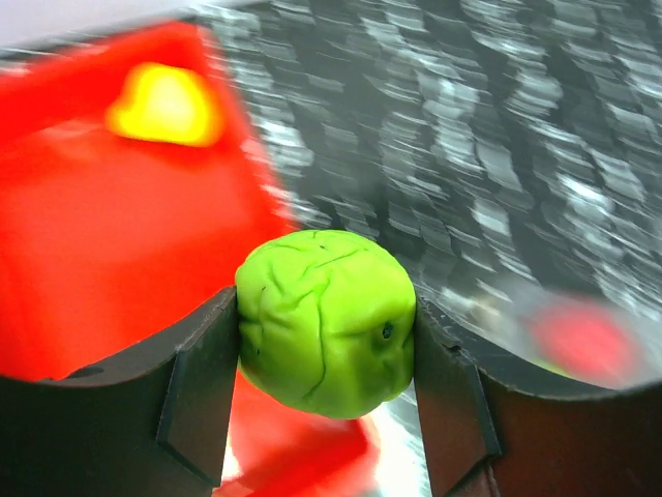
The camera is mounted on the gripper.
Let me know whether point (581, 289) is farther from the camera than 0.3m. Yes
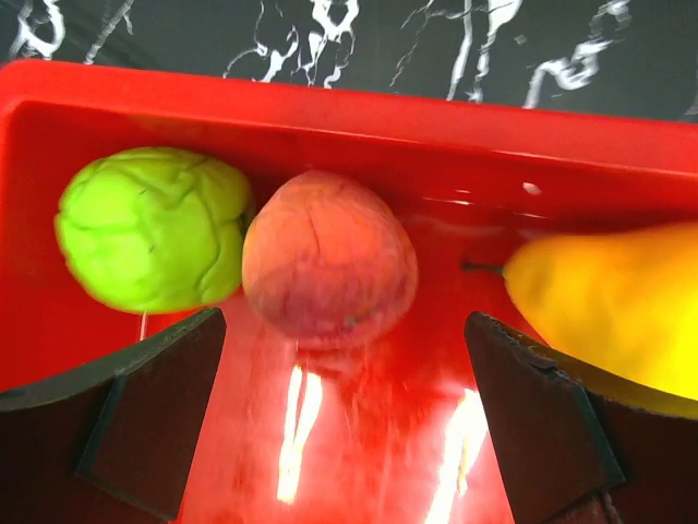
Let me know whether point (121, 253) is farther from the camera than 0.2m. No
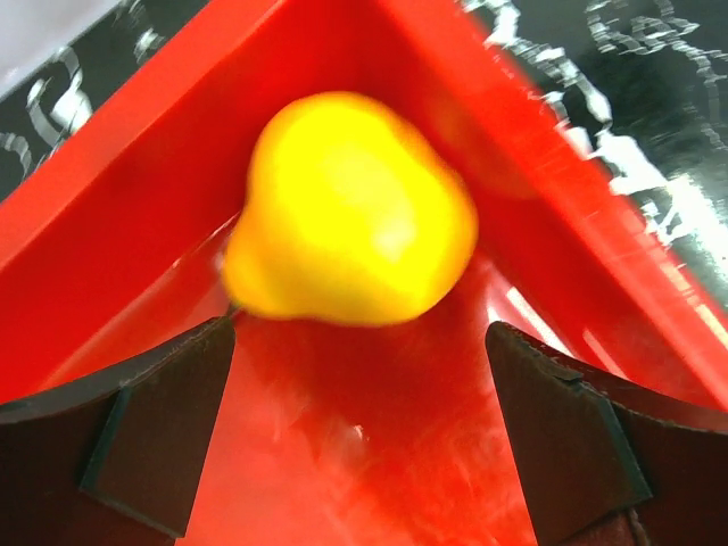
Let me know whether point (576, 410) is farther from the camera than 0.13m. No
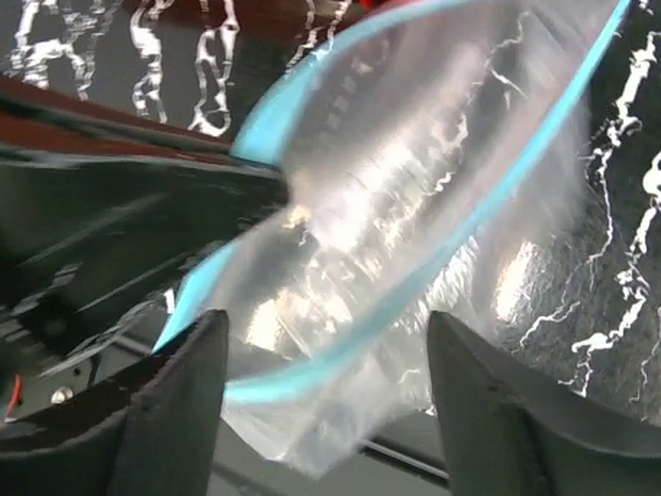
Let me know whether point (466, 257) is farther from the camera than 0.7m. No
